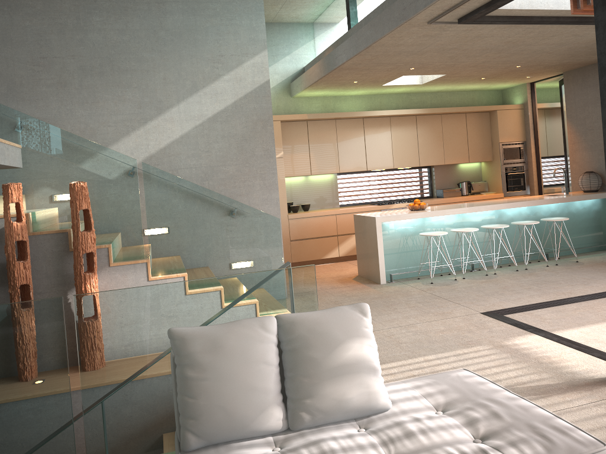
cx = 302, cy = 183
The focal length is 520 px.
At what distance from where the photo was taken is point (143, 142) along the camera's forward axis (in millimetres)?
6144

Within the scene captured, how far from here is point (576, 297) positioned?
5.53 metres

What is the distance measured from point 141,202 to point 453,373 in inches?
171

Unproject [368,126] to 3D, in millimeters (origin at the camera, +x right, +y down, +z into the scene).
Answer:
(1172, -1022, 9372)

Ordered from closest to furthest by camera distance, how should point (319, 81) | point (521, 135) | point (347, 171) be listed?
point (319, 81)
point (347, 171)
point (521, 135)

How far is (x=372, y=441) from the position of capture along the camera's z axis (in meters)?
2.14

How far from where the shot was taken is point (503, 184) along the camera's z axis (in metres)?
9.87

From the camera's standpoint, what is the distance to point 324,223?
889 centimetres

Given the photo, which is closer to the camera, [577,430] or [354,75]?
[577,430]

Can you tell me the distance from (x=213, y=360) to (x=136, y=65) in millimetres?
4713

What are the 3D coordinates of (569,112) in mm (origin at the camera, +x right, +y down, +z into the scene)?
(4550, -1218, 8945)

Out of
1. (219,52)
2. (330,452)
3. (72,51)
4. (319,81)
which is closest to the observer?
(330,452)

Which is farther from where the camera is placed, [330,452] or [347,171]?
[347,171]

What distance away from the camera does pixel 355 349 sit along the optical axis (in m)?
2.40

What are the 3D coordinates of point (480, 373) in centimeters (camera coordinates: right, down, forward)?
(127, 136, 374)

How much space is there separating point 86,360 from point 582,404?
2.88 meters

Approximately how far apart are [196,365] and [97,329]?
2.74 feet

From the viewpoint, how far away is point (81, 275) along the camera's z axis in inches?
175

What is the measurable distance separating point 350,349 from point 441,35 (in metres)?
4.36

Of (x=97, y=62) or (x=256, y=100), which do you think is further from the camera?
(x=256, y=100)

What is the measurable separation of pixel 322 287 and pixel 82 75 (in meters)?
3.98

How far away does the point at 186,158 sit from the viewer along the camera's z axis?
247 inches

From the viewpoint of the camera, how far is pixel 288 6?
28.0 ft
